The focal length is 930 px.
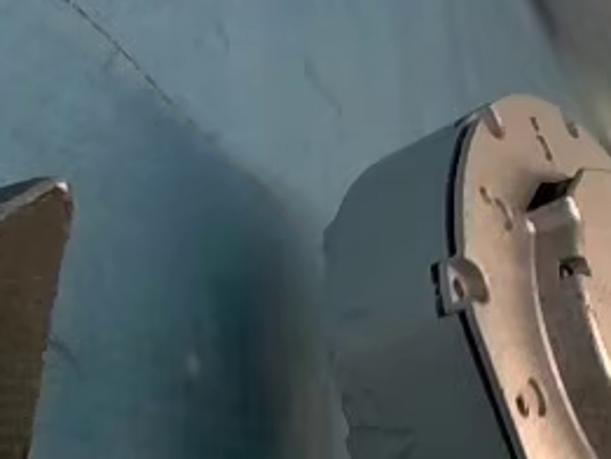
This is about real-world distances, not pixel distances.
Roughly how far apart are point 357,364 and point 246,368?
0.155ft

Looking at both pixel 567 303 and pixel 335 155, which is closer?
pixel 567 303

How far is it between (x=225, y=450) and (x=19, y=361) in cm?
7.8

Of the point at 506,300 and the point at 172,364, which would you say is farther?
the point at 172,364

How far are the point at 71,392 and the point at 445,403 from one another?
0.168 ft

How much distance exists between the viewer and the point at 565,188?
0.502 feet

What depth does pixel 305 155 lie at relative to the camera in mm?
228

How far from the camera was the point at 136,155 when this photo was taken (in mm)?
164

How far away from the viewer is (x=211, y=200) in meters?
0.182

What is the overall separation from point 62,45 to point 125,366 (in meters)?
0.053

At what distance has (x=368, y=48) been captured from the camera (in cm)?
28.5

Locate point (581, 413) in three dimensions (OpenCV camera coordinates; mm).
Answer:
(38, 25, 129)

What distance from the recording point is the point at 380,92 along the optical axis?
0.284 meters

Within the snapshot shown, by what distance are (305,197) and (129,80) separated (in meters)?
0.066

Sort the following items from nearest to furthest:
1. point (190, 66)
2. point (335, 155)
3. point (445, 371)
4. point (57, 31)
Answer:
point (445, 371) → point (57, 31) → point (190, 66) → point (335, 155)

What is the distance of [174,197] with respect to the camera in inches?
6.70

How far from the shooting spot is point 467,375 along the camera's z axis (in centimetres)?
12.2

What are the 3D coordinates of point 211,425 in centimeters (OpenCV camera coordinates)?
(-1.6, 3.3, 16.0)

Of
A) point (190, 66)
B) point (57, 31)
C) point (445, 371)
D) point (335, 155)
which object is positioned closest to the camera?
point (445, 371)

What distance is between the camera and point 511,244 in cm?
13.7

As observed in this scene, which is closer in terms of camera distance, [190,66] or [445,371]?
[445,371]

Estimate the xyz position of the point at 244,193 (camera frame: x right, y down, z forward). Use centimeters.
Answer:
(-1.3, -0.8, 19.5)

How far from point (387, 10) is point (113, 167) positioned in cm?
17.9
